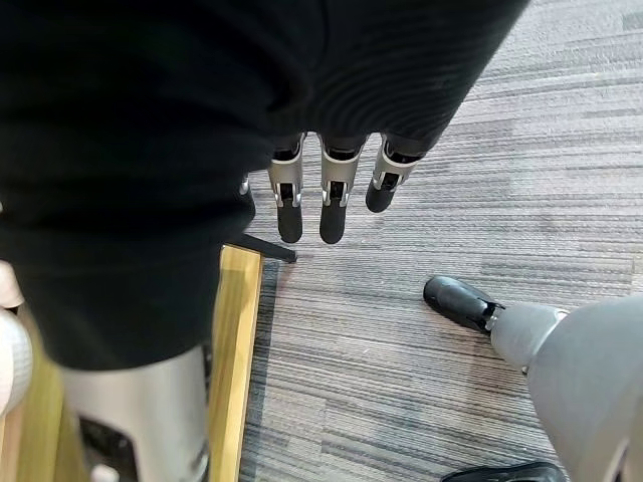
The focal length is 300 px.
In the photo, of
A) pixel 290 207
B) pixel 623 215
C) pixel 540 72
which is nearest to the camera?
pixel 290 207

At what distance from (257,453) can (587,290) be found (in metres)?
0.674

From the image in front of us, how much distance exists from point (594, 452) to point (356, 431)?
476mm

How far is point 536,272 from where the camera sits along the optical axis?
49.4cm

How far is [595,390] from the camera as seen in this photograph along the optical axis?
17.2 centimetres

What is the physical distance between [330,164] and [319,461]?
0.640 m

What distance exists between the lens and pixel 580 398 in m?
0.180

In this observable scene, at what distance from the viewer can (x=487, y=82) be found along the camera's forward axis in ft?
1.814

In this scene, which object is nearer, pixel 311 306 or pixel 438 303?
pixel 438 303

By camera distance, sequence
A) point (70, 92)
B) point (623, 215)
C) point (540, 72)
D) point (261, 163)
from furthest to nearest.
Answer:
point (540, 72), point (623, 215), point (261, 163), point (70, 92)

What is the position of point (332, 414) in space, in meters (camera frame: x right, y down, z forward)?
(0.040, 0.318, 0.592)

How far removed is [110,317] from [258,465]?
2.428 ft

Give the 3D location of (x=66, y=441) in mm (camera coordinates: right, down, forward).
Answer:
(-245, 192, 302)

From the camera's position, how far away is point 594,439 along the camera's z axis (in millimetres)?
161

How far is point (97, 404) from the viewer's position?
0.049m

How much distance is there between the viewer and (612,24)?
0.487 meters

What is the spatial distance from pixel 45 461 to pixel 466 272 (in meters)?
0.597

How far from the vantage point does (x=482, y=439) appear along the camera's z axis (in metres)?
0.492

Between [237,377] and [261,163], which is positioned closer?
[261,163]

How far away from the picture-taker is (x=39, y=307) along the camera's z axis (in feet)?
0.151

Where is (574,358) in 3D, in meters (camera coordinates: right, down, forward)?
(0.174, 0.072, 0.200)

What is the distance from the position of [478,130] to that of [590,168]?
180 millimetres

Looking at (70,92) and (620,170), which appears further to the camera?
(620,170)
